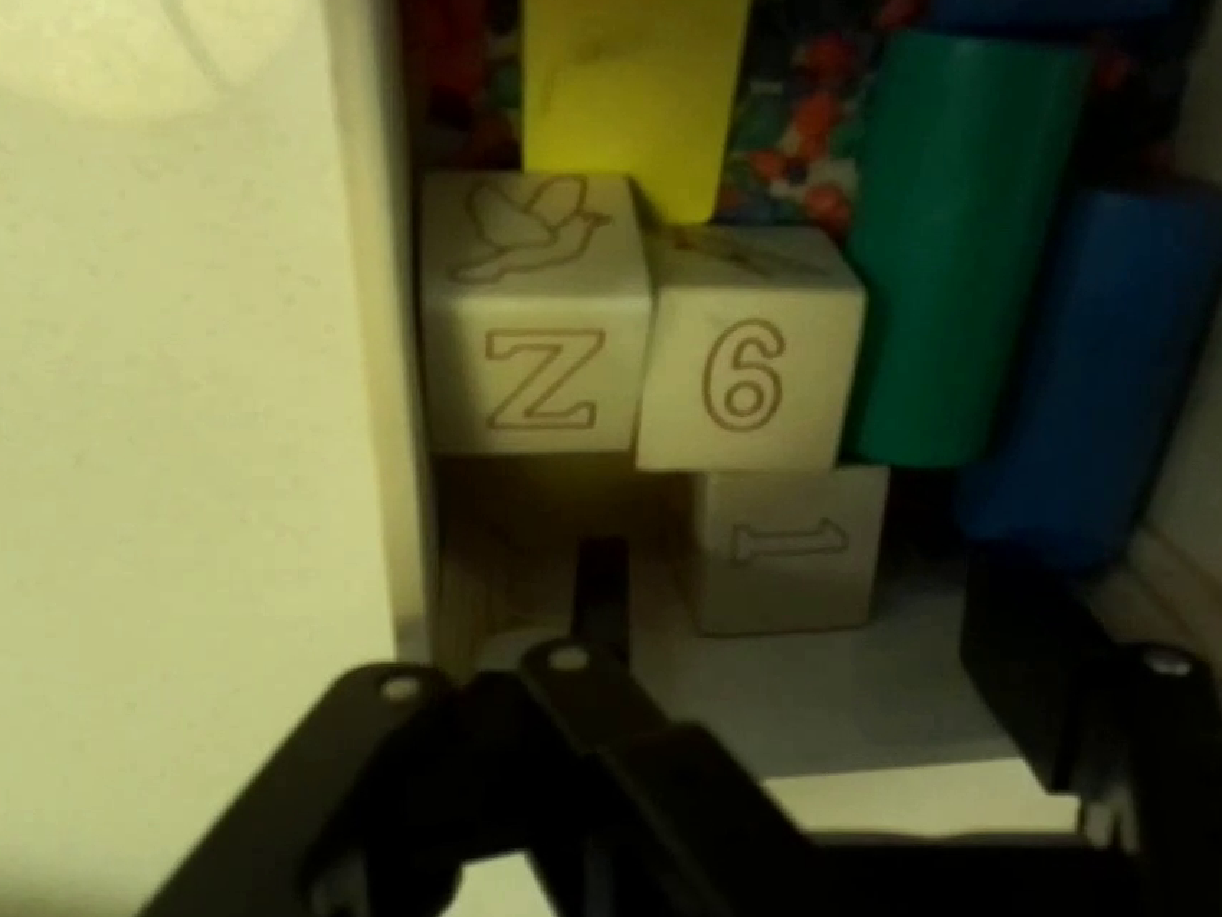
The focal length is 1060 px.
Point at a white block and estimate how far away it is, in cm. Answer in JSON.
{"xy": [536, 305], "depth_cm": 13.1}
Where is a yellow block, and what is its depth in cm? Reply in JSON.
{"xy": [632, 43], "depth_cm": 14.3}
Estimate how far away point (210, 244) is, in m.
0.163
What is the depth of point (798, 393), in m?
0.147
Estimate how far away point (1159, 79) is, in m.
0.160
